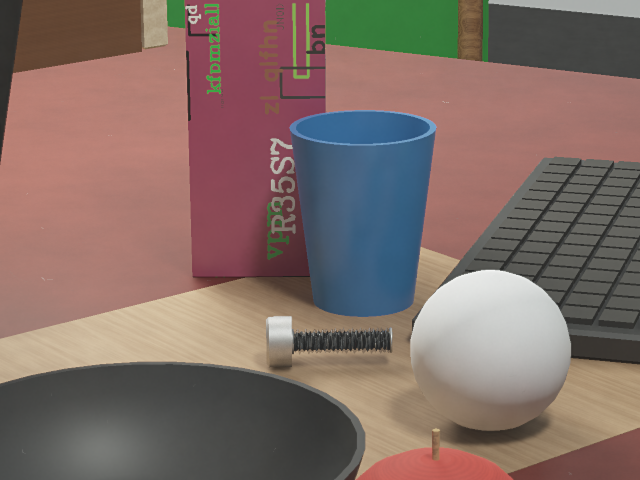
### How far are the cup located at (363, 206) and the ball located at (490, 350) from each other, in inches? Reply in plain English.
The distance separating the cup located at (363, 206) and the ball located at (490, 350) is roughly 6.8 in.

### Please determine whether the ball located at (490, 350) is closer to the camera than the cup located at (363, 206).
Yes

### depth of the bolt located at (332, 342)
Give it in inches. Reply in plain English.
Seen from the camera, the bolt located at (332, 342) lies at a depth of 38.1 in.

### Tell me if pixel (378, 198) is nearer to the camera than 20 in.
No

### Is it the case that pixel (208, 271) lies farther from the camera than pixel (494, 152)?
No

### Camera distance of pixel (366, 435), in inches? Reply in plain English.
By my estimate, pixel (366, 435) is 35.2 in from the camera.

